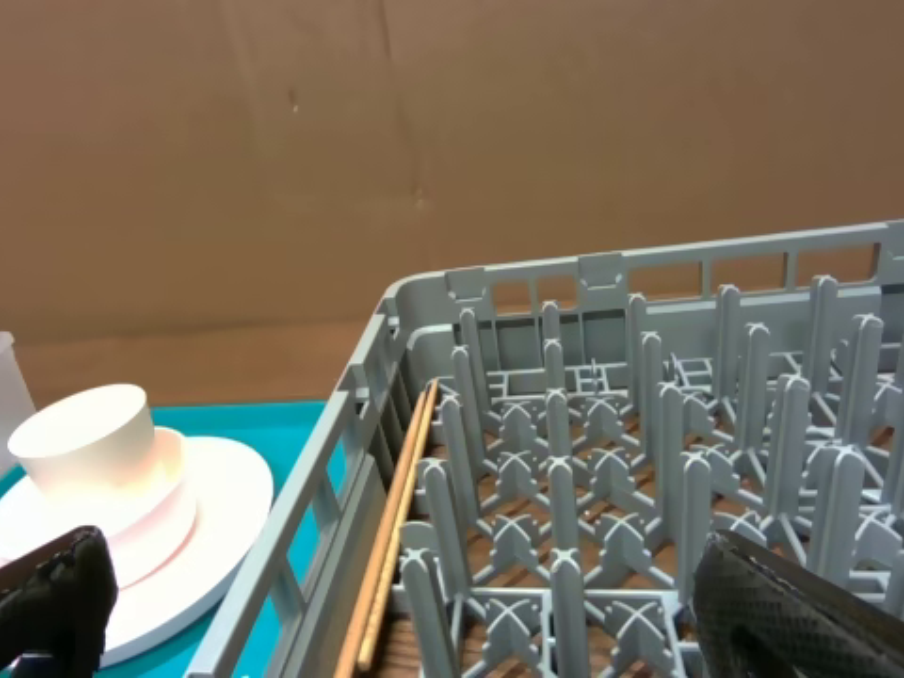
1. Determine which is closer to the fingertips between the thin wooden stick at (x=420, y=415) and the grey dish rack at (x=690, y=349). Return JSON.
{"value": "thin wooden stick"}
